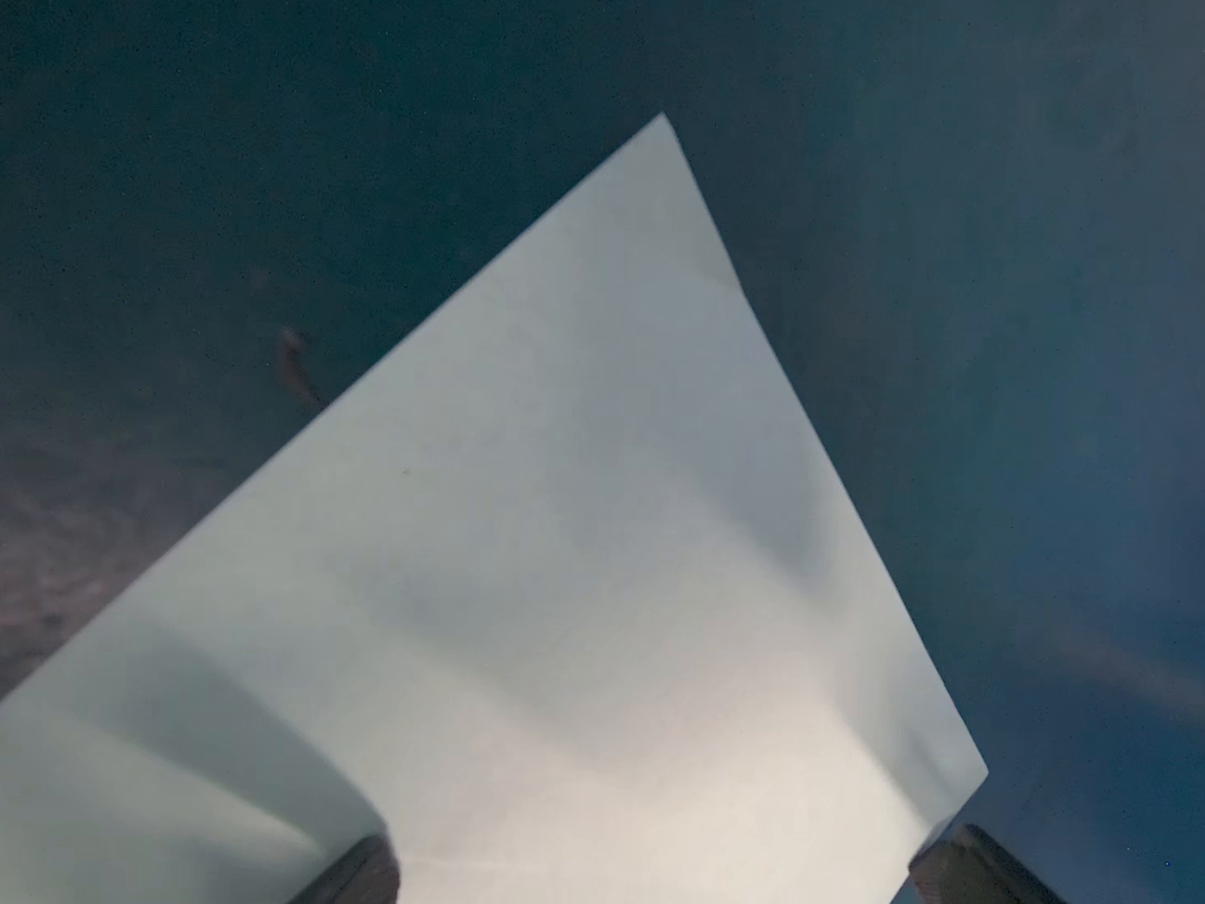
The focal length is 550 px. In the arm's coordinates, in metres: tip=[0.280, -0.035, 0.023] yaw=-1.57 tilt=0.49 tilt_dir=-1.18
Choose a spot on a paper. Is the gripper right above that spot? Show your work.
Paper: at (537, 633)
Going straight down, the gripper lands at: (626, 772)
Offset right in the image ≈ -0.016 m
Offset up in the image ≈ 0.032 m
Image right, in the arm's axes = (cos(yaw), sin(yaw)) = (cos(-1.57), sin(-1.57)) = (0.001, -1.000)
Image up, in the arm's axes = (-sin(yaw), cos(yaw)) = (1.000, 0.001)
Move = offset right × image right + offset up × image up = -0.016 × (0.001, -1.000) + 0.032 × (1.000, 0.001) = (0.032, 0.016) m
New position = tip + move = (0.280, -0.035) + (0.032, 0.016) = (0.312, -0.019) m
Distance to move = √(0.032² + 0.016²) = 0.036 m
Lined up (within 0.02 m)? 0.036 ≥ 0.02, so no
